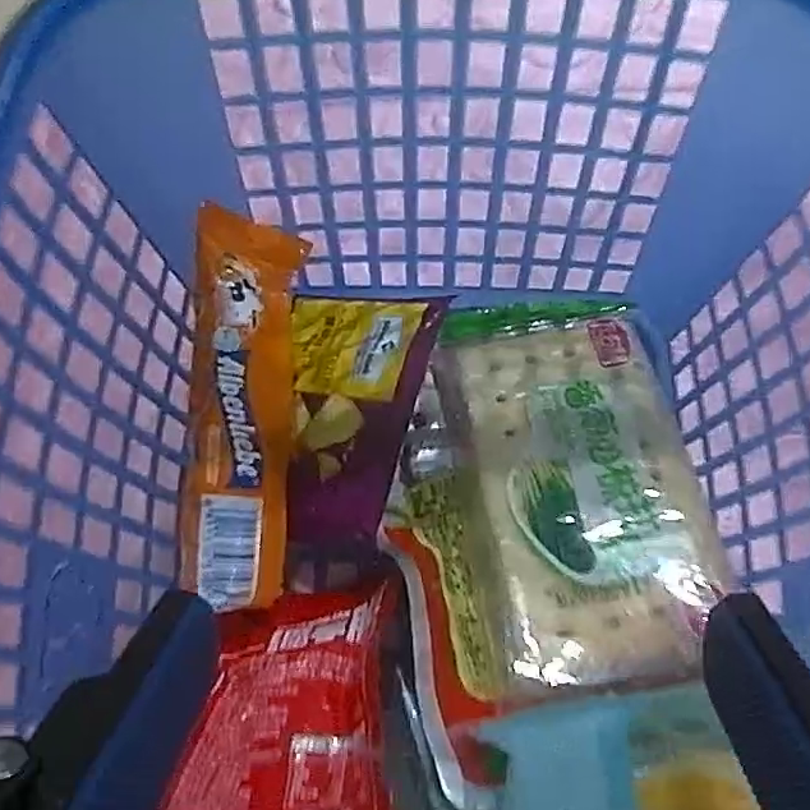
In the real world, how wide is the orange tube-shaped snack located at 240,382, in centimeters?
Probably around 2.7 cm.
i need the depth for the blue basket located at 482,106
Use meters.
That's 0.177 m.
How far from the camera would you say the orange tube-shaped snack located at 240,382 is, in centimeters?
About 19.6 cm.
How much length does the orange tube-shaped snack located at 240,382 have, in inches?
Best guess, 4.1 in.
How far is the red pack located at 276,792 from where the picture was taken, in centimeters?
Maybe 15.5 cm.
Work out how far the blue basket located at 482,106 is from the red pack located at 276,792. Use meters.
About 0.165 m apart.
